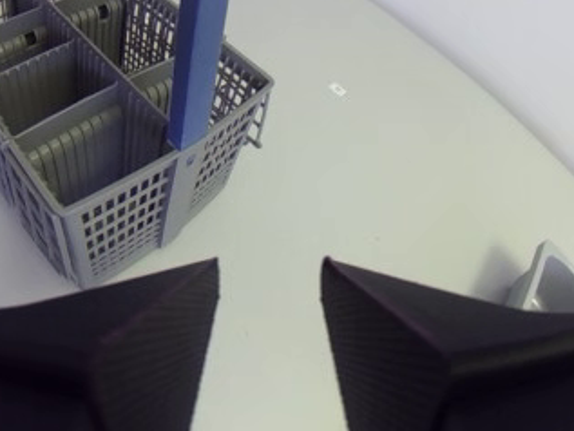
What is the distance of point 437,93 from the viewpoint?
524 millimetres

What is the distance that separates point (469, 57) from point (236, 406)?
1.977 feet

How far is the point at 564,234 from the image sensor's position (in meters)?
0.465

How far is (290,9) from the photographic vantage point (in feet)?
1.687

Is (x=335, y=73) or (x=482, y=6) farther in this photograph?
(x=482, y=6)

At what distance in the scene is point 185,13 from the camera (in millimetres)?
140

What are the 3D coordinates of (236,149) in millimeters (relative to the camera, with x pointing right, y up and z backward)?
(-35, 45, -277)

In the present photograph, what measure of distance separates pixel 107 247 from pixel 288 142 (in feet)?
0.704

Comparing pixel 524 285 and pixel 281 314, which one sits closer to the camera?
pixel 281 314

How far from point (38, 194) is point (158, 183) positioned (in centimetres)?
6.2

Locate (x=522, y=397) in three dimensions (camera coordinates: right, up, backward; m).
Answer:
(0.028, -0.023, -0.040)

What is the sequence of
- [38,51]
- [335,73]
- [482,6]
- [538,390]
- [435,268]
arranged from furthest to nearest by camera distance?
[482,6]
[335,73]
[435,268]
[38,51]
[538,390]

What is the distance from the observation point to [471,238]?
400 mm

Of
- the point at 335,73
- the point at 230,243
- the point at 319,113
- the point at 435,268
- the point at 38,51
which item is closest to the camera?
the point at 38,51

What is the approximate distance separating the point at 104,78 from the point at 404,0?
556 millimetres

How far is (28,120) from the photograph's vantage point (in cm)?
23.4

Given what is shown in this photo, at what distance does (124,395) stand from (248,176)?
30.3 cm

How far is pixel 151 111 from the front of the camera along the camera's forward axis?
0.212 m

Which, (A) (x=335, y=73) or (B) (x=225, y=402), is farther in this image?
(A) (x=335, y=73)

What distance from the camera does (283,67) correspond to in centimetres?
43.8

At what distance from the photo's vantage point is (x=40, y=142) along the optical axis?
19.0cm

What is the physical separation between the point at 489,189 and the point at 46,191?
456mm

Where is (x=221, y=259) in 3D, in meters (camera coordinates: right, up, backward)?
(-0.048, -0.033, -0.300)
